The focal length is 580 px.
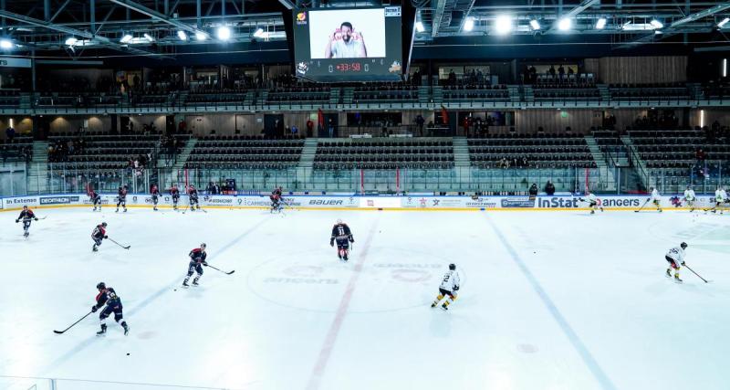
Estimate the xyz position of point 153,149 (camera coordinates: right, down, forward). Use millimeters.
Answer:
(-13263, -2865, 36406)

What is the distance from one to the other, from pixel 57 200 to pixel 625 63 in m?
35.9

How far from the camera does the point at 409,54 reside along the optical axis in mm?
16297

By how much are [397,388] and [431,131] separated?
3223 centimetres

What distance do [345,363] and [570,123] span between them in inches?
1375

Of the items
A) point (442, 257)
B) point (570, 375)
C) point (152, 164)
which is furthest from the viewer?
point (152, 164)

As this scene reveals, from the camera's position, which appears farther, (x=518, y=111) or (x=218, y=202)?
(x=518, y=111)

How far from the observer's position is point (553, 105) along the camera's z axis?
36500 mm

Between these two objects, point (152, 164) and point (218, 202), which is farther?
point (152, 164)

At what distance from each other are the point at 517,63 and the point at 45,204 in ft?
99.4

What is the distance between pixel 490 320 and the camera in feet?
35.5

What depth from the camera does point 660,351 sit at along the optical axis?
916 centimetres

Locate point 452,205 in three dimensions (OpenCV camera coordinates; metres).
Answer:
(4.12, 0.52, 27.44)

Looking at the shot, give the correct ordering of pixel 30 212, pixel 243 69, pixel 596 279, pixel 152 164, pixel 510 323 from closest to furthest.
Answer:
pixel 510 323, pixel 596 279, pixel 30 212, pixel 152 164, pixel 243 69

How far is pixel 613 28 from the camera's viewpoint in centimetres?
2659

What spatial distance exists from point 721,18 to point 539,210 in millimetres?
13184

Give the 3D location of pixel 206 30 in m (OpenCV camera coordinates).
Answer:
(-7.77, -8.06, 28.45)

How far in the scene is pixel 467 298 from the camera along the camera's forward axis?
12297 millimetres

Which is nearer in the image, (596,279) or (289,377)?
(289,377)

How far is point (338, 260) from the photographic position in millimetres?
16156

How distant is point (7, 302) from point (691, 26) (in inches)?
1159

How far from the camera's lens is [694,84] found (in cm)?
3738

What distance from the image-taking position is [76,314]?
37.1ft
